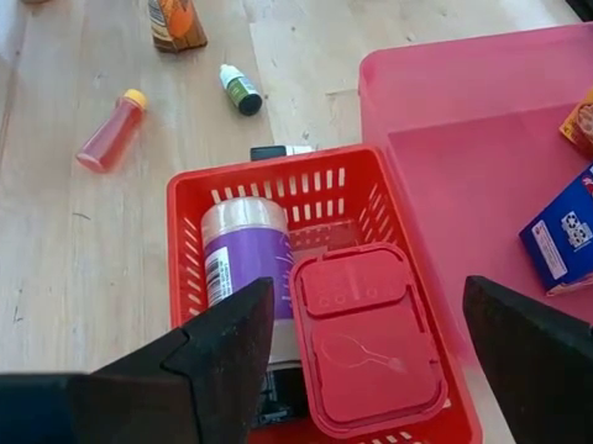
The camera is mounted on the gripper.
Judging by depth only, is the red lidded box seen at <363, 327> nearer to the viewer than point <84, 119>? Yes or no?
Yes
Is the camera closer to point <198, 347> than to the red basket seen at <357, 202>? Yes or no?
Yes
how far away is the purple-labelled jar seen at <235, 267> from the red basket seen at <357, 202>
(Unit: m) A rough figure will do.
Looks like 0.09 m.
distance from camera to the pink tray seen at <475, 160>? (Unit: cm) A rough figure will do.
It's roughly 28 cm from the lens.
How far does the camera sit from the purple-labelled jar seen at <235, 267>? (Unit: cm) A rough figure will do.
19 cm, roughly.
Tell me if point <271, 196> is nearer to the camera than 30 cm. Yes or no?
Yes
